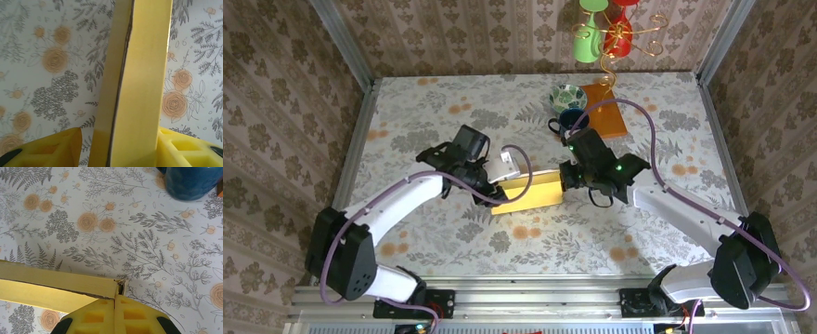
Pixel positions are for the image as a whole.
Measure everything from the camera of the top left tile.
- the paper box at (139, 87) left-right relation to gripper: right
